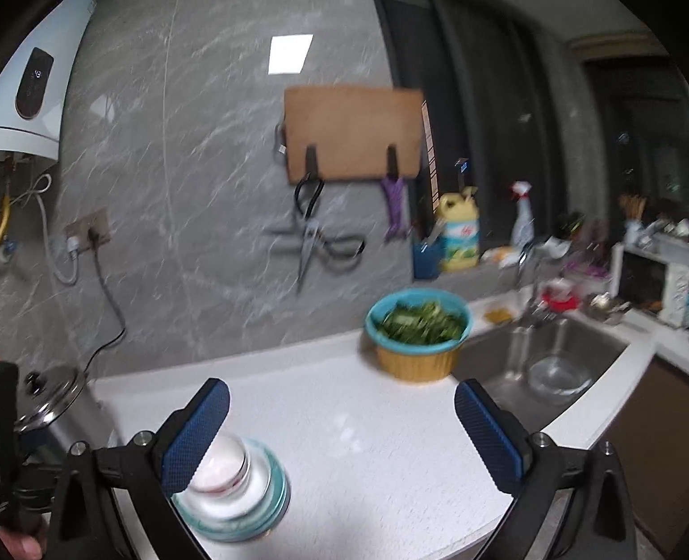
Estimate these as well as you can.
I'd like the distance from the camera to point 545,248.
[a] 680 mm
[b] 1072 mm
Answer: b
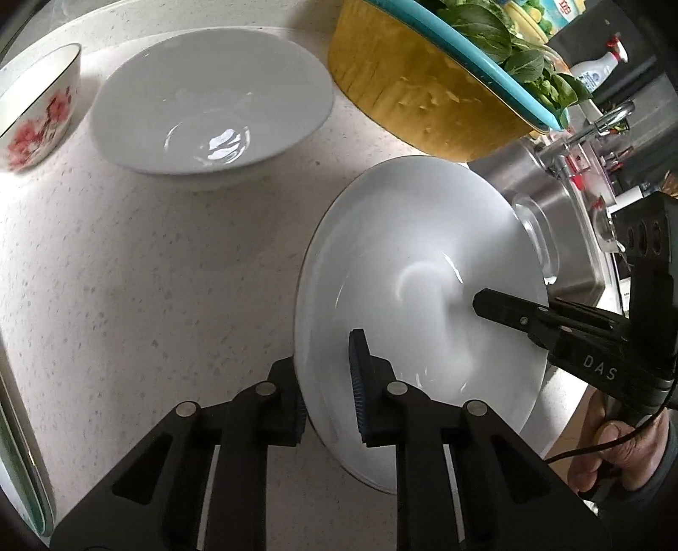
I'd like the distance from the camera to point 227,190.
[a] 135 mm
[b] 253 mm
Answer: a
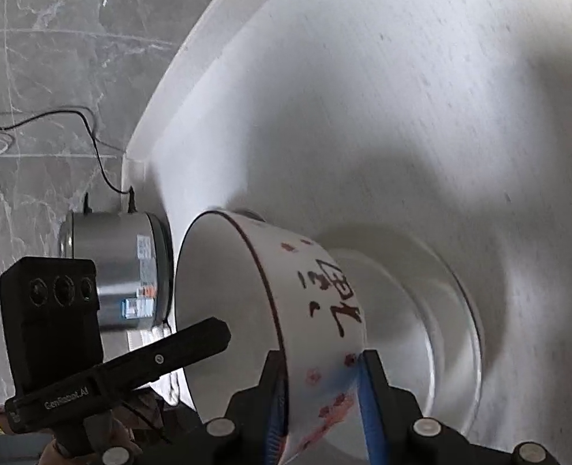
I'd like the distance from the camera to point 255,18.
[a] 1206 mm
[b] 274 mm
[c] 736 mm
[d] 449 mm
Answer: d
